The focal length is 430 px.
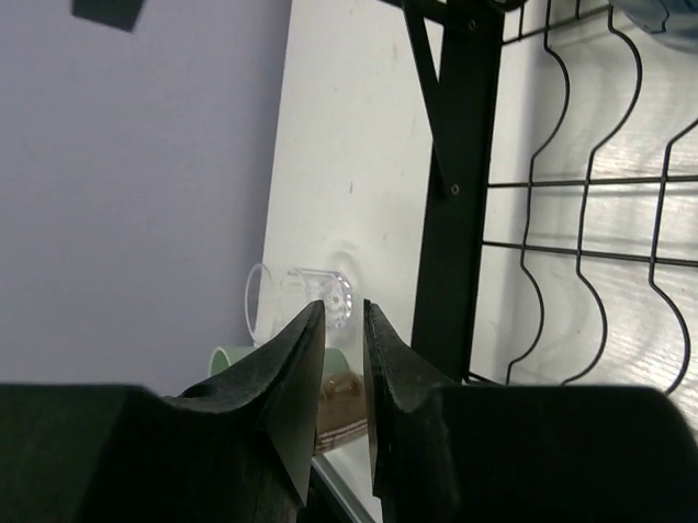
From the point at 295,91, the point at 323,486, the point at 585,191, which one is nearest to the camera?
the point at 585,191

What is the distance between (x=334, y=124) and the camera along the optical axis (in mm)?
492

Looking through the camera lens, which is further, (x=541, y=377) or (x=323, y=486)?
(x=323, y=486)

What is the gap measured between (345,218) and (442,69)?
0.794 ft

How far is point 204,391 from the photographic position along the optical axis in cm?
7.3

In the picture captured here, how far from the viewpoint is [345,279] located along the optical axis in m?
0.471

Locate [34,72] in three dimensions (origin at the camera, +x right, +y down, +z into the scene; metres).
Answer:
(-0.368, -0.221, 0.505)

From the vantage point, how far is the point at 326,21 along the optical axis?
50.9 centimetres

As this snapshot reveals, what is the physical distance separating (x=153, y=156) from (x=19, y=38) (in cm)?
18.2

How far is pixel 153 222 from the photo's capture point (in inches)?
24.10

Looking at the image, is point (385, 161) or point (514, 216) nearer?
point (514, 216)

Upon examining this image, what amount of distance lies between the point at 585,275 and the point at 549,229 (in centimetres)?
3.7

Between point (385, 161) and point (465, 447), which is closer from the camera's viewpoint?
point (465, 447)

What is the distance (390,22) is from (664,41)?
0.267 meters

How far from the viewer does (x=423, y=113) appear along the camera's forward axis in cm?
36.6

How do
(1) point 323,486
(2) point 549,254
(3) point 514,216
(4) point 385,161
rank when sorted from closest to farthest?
1. (2) point 549,254
2. (3) point 514,216
3. (4) point 385,161
4. (1) point 323,486

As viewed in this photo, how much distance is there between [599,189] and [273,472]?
0.803 ft

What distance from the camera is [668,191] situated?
211 mm

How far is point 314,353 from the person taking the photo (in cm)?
11.4

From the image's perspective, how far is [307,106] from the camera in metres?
0.549

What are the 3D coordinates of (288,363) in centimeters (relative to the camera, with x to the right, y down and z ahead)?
(-1.3, 2.1, 9.1)

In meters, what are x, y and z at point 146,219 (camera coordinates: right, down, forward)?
(-0.283, -0.059, 0.607)

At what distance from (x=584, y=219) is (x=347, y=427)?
9.53 inches
